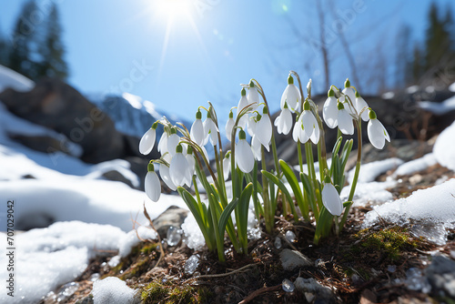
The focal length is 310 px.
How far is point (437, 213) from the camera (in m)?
0.20
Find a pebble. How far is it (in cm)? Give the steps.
Position in the image: (294, 259)
Opposite edges: (280, 257), (313, 264)
Size in pixels = sqrt((313 - 280)^2 + (264 - 257)^2) = 34 px
Actual size: about 2.2 cm
Distance from the camera = focal length * actual size / size in pixels = 310 * 2.2 / 34 = 20.1 cm
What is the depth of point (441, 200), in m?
0.20
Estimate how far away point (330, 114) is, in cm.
20.7
